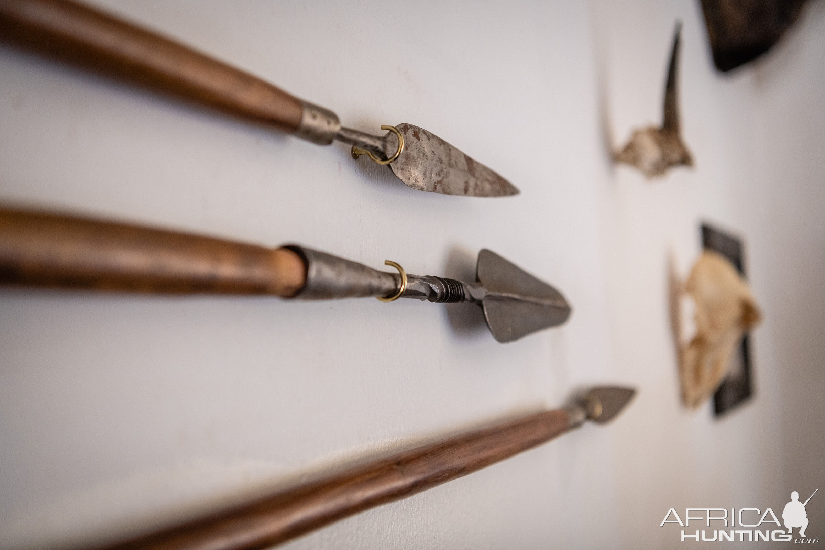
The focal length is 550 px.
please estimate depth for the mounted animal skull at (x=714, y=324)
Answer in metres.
It's about 0.822 m away.

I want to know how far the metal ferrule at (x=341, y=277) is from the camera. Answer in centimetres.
I'd say 33.3 cm.

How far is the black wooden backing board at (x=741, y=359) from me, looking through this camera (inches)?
Its depth is about 41.2 in.

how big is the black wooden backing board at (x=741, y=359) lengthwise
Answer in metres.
I'd put the black wooden backing board at (x=741, y=359) at 0.320 m.

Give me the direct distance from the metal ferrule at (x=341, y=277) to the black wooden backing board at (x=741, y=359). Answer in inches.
roughly 39.0 in

